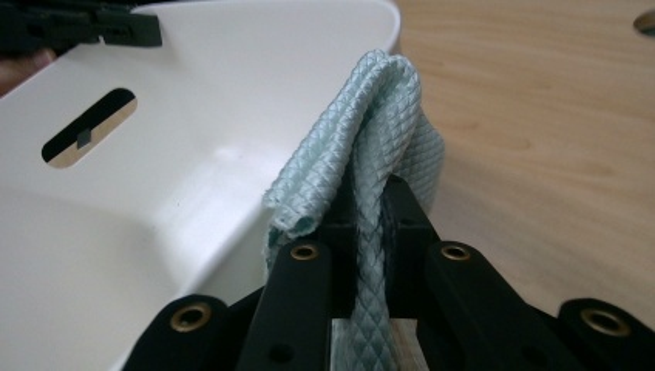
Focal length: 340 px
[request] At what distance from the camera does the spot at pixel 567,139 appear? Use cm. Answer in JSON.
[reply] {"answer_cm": 23.4}
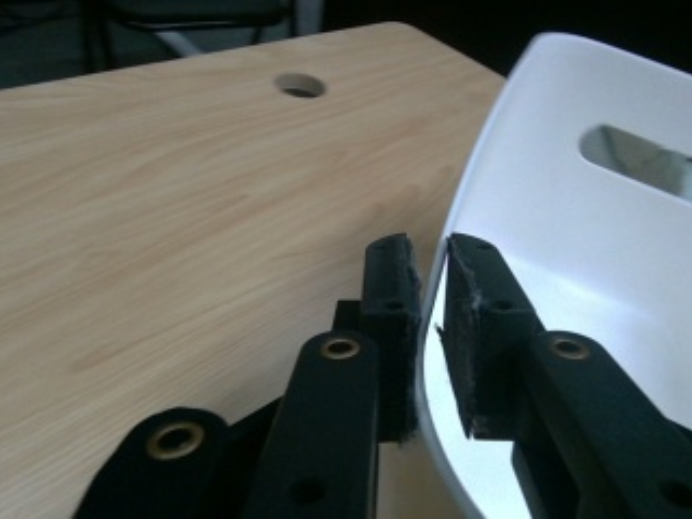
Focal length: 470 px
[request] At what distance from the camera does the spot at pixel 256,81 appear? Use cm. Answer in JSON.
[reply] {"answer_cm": 44.5}
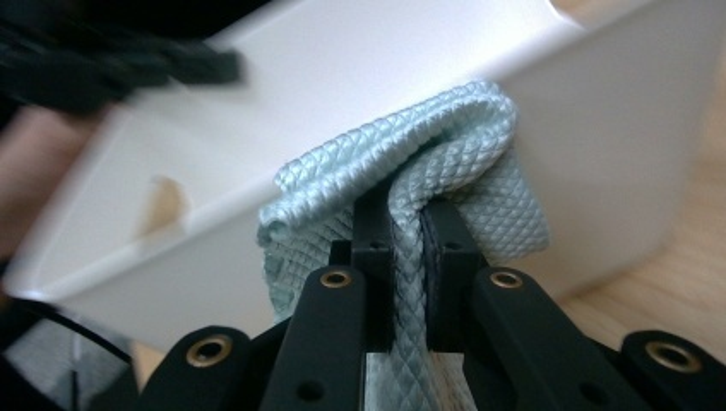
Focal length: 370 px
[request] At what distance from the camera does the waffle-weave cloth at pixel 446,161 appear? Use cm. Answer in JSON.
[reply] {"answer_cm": 9.3}
